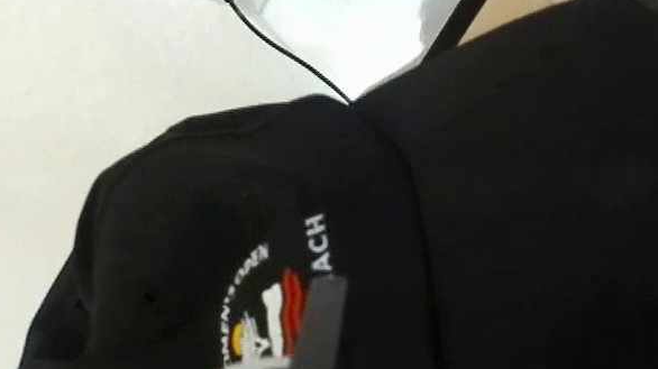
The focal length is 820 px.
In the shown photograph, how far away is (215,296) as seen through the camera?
20.3cm

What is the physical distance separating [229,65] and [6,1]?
29.0 cm

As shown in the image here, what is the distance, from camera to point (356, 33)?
4.020 feet

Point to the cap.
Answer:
(566, 197)

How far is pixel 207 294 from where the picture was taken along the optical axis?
20.4 centimetres

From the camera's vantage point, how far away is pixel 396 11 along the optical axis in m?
1.230

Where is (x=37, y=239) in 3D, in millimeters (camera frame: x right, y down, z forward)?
(-415, 81, 1242)

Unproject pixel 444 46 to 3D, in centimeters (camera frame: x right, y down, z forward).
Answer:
(18.3, -21.7, 129.8)

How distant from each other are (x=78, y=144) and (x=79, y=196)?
9.3 cm

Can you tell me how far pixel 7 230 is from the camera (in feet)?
3.975

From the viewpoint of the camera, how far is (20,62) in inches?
41.95

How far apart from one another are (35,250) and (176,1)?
43.8 cm

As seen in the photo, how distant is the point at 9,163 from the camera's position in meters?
1.146

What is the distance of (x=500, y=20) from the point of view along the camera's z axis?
244 mm
